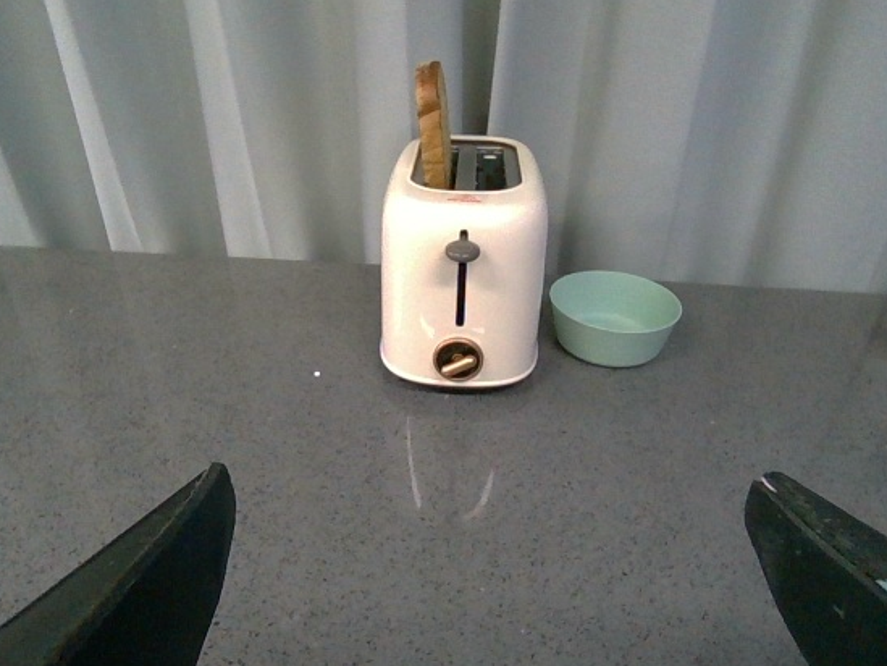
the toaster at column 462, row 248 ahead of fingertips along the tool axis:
344 mm
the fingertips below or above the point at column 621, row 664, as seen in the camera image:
above
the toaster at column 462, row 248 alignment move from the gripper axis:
16 mm to the right; 89 mm down
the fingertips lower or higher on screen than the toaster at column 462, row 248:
lower
